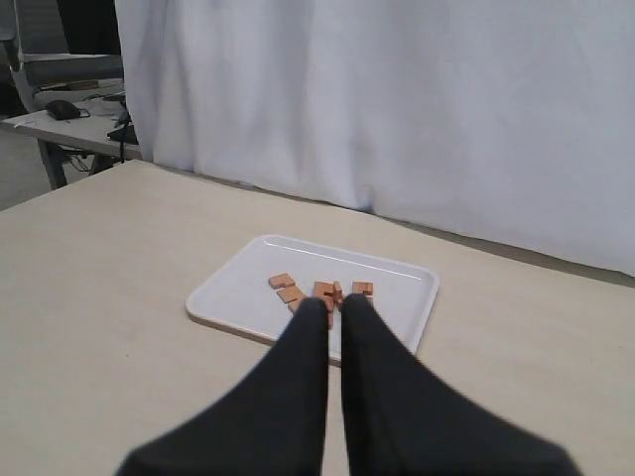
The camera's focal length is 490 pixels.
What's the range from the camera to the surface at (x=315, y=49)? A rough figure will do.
70cm
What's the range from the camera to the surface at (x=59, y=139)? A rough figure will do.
133cm
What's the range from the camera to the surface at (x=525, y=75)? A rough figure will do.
58cm
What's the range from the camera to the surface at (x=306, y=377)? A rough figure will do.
8cm
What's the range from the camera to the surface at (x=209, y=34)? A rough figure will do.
78cm
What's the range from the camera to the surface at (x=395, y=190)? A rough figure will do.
74cm
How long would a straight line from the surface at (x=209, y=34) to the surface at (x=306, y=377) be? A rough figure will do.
79cm
